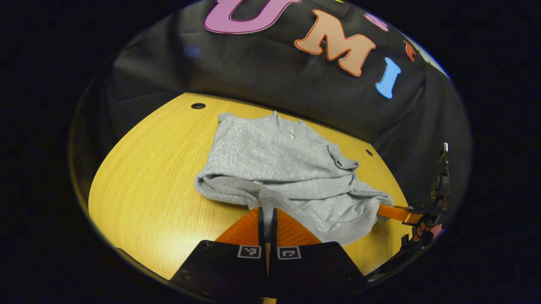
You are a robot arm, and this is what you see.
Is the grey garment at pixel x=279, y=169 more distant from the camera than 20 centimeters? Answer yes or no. yes
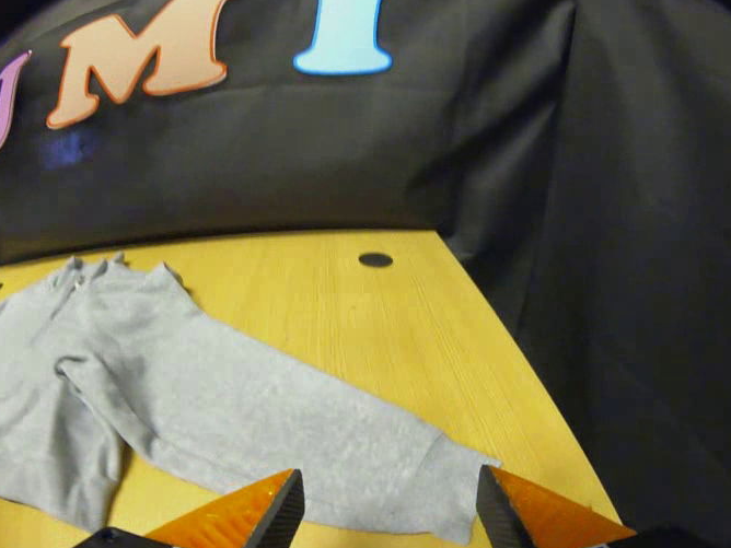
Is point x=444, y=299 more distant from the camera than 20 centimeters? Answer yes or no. yes
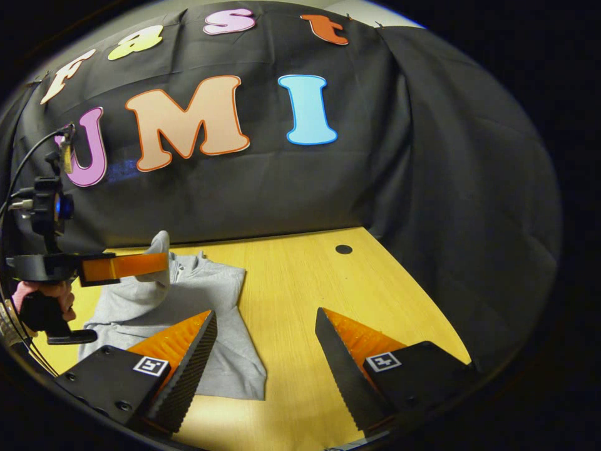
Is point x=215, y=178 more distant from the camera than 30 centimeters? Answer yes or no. yes
